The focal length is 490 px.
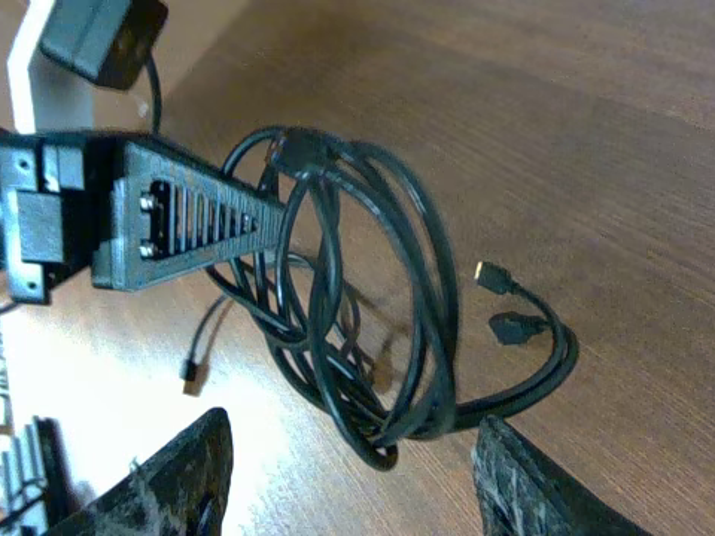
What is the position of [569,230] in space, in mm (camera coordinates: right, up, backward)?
(150, 27, -341)

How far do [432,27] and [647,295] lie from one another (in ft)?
1.209

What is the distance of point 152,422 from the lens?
0.468 meters

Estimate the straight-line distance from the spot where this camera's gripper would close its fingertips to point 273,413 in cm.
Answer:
32.5

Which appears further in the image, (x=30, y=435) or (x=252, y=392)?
(x=30, y=435)

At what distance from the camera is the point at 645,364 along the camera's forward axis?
0.282 meters

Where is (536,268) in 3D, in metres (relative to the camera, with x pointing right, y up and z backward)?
(0.126, -0.001, -0.341)

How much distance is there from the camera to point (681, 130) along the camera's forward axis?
13.08 inches

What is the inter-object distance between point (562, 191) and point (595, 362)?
0.428 feet

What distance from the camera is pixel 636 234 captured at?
0.316m

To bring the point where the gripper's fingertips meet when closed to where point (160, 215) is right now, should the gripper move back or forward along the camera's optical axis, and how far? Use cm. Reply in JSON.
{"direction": "forward", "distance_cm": 11.8}

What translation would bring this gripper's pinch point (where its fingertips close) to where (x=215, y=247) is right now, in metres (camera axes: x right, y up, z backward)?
(-0.065, 0.044, -0.128)

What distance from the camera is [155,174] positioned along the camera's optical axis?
202 millimetres

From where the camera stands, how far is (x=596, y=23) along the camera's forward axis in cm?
41.0

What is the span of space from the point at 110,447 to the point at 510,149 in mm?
472

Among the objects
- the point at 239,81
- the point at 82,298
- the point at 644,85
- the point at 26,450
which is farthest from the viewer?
the point at 239,81

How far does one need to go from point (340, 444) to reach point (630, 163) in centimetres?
29.1

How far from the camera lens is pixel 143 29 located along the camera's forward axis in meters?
0.207

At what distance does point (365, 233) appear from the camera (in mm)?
436

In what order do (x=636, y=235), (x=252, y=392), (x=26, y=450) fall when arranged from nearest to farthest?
(x=636, y=235) < (x=252, y=392) < (x=26, y=450)

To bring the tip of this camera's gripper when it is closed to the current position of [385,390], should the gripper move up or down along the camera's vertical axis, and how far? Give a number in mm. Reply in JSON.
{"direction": "down", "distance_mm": 56}

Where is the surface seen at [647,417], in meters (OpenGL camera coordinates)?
(0.162, -0.084, -0.270)

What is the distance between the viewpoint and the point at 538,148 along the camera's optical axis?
15.14 inches

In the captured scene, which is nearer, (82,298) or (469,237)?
(469,237)

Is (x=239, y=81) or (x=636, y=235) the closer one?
(x=636, y=235)

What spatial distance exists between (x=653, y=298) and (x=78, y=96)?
337 mm

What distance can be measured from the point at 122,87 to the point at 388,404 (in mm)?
260
